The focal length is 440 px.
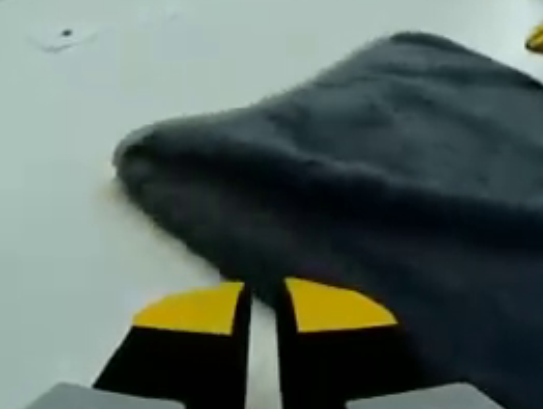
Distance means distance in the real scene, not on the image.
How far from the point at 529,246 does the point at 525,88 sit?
219mm

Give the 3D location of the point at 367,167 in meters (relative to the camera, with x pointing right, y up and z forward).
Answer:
(0.049, 0.018, 0.223)

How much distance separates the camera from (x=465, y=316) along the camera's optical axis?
0.558ft

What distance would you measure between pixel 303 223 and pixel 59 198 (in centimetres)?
11.8

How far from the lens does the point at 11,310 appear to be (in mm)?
150

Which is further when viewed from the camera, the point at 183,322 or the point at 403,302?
the point at 403,302

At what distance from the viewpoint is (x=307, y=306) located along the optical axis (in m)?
0.103

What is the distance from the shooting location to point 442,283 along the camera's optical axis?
7.14 inches

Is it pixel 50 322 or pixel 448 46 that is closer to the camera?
pixel 50 322

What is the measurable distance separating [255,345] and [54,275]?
0.086m

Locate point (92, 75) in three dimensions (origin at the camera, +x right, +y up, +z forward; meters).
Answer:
(-0.130, 0.087, 0.288)

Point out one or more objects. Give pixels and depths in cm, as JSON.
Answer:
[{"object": "grey towel", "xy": [463, 214], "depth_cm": 20.8}]

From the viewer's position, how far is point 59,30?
33.9 centimetres

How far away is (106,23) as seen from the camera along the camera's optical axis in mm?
360

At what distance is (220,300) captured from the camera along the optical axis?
0.343ft

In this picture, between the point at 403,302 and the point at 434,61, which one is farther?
the point at 434,61

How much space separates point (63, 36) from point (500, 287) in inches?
14.48

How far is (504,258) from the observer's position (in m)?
0.193
